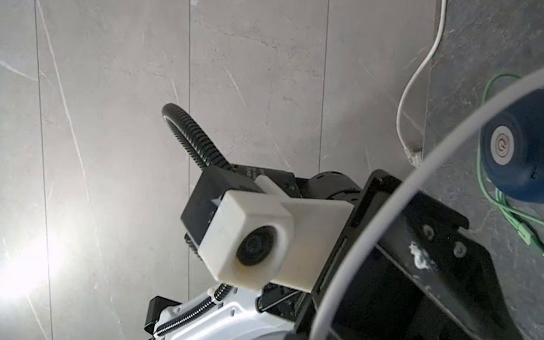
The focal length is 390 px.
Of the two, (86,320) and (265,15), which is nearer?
(265,15)

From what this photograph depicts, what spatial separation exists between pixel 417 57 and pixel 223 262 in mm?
684

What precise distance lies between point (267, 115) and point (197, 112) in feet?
0.43

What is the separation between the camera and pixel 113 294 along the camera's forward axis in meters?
0.83

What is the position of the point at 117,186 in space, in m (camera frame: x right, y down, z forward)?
(-0.280, 0.024, 0.777)

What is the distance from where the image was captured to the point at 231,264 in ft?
0.57

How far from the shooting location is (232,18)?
0.71 m

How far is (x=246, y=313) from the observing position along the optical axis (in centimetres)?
37.7

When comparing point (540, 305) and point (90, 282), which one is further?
point (90, 282)

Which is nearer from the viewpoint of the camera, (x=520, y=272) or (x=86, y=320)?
(x=520, y=272)

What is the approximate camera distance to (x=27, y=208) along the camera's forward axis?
780 millimetres

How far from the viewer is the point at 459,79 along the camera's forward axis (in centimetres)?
56.4

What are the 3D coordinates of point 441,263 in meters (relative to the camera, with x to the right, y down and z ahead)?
(0.078, 0.039, 0.175)

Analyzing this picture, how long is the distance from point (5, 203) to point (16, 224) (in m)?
0.04

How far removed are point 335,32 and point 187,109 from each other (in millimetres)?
308

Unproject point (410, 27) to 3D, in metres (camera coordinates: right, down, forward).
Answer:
(0.271, -0.259, 0.718)

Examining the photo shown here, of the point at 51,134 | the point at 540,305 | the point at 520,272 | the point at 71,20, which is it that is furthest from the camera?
the point at 51,134

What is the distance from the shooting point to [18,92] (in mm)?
729

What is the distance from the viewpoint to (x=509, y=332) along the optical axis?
170 mm

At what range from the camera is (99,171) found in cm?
76.9

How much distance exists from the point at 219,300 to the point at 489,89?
41.1 centimetres

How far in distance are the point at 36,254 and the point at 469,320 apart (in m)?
0.82

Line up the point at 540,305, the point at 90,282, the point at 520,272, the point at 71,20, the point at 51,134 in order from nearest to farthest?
the point at 540,305 < the point at 520,272 < the point at 71,20 < the point at 51,134 < the point at 90,282
